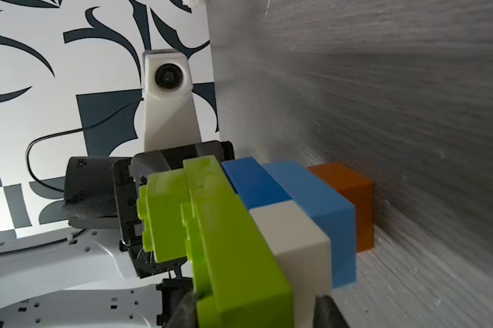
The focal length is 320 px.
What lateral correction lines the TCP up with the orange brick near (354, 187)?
right: 3.0cm
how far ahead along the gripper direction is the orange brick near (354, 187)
5.4cm
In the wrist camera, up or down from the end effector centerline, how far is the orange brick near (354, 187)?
up: 0.2cm
